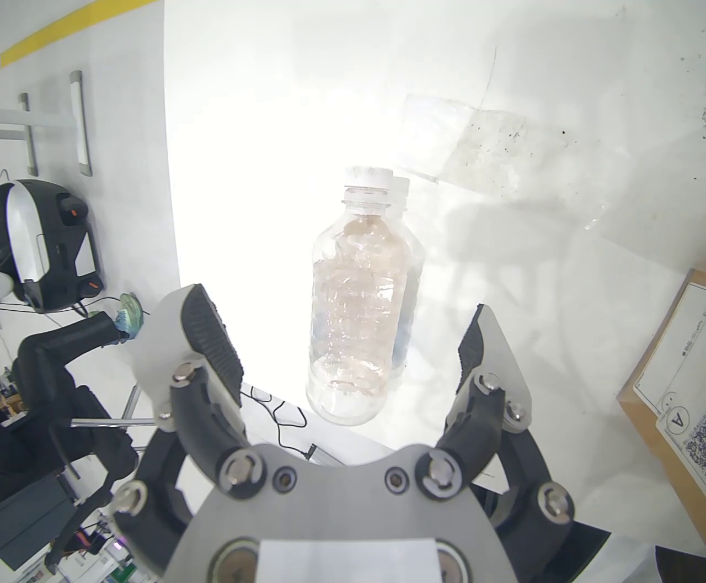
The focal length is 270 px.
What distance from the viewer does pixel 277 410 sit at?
4.248ft

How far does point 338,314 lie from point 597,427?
0.691 feet

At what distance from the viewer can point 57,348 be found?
1.133 meters

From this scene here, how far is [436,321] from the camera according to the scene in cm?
20.6

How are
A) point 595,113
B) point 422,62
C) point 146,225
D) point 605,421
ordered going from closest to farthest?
point 595,113 → point 422,62 → point 605,421 → point 146,225

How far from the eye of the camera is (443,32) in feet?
0.486

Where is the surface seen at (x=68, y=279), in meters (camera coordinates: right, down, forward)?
(-1.551, -0.087, 1.383)

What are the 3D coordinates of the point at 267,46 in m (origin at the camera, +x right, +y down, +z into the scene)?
(-0.059, -0.188, 0.189)

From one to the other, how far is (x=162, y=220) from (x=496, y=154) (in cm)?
136.2

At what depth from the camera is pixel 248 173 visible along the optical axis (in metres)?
0.230

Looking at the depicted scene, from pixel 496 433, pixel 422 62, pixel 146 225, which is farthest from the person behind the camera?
pixel 146 225

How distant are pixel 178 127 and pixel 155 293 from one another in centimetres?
138.2

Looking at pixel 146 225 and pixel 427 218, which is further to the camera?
pixel 146 225

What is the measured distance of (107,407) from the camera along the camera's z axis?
2.046 metres

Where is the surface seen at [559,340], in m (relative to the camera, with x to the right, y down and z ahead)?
(0.148, 0.032, 0.176)

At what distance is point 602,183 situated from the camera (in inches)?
5.56

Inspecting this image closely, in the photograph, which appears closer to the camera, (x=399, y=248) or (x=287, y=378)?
(x=399, y=248)

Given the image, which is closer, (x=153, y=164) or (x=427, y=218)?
(x=427, y=218)

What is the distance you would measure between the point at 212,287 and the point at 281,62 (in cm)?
22.0

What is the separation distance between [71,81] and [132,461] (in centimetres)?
180.2

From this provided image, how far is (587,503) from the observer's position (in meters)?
0.203

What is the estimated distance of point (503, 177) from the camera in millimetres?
160

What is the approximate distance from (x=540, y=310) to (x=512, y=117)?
0.123 meters
